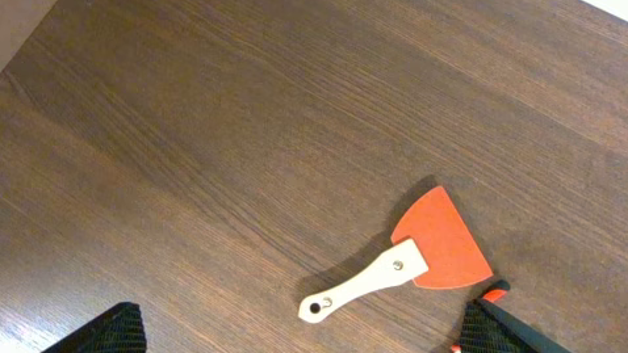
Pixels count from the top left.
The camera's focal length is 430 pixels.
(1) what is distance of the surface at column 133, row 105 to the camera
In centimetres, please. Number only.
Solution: 46.6
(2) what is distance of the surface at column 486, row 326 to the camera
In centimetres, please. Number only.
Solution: 8.4
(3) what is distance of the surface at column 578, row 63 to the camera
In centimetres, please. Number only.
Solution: 46.9
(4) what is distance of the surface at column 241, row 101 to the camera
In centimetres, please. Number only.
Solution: 46.5
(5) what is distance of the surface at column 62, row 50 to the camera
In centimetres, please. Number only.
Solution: 48.2
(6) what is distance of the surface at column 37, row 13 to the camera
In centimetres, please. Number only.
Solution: 48.2
